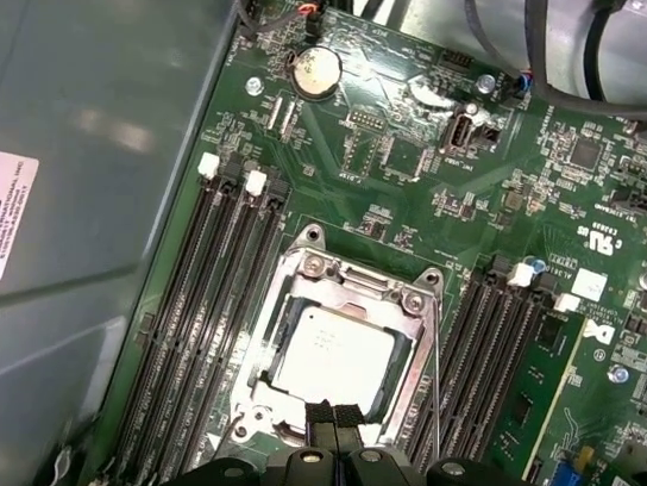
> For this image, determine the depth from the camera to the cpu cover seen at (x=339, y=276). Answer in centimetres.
20.4 centimetres
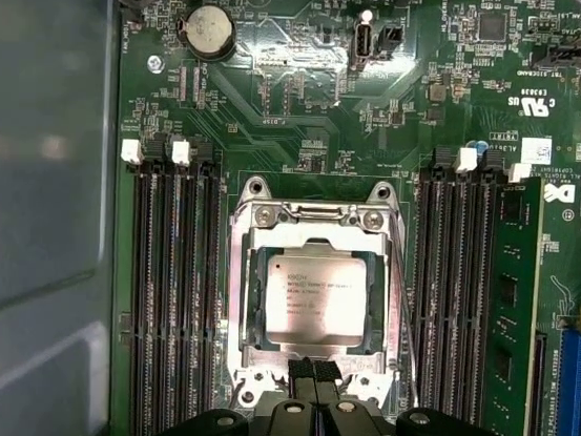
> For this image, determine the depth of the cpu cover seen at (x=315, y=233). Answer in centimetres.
17.7 centimetres
